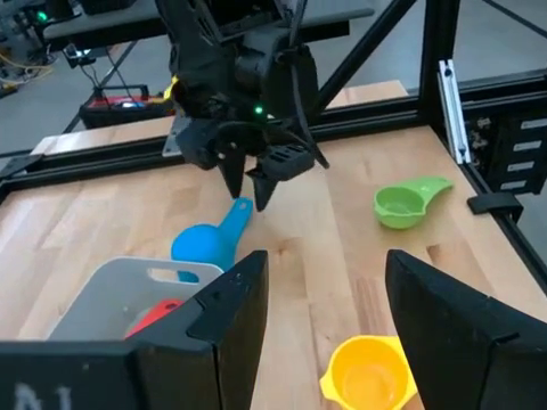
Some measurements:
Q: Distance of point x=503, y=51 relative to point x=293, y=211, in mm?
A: 2833
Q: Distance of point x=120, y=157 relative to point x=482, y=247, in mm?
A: 571
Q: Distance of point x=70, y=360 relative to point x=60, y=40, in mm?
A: 1099
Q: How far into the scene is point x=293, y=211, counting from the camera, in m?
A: 0.494
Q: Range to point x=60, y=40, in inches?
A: 36.4
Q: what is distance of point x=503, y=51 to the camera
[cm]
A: 254.3
